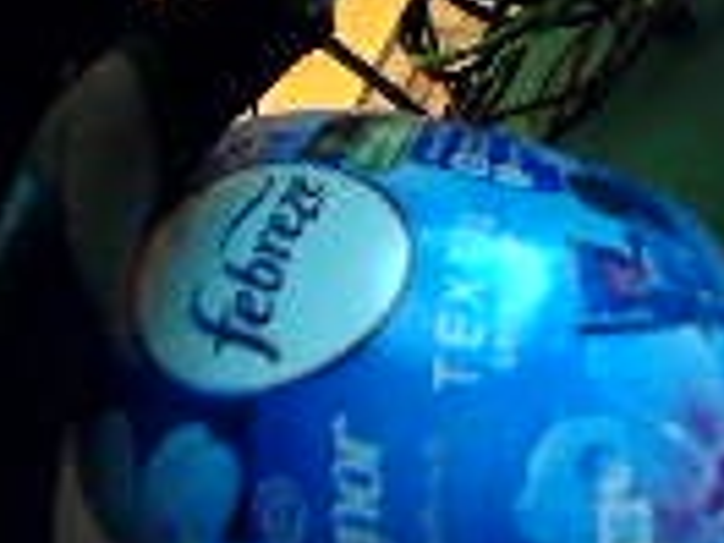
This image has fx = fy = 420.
the spot at pixel column 660, row 172 depth (from camera):
12.8 centimeters
the spot at pixel column 677, row 128 or the spot at pixel column 721, row 200 in front:
the spot at pixel column 721, row 200
the spot at pixel column 660, row 145 distance from viewpoint:
13.3 centimeters
depth to the spot at pixel column 704, row 183:
10.0 centimeters
the spot at pixel column 677, row 139 depth value:
12.2 centimeters
the spot at pixel column 655, row 156 distance to camera:
13.5 centimeters
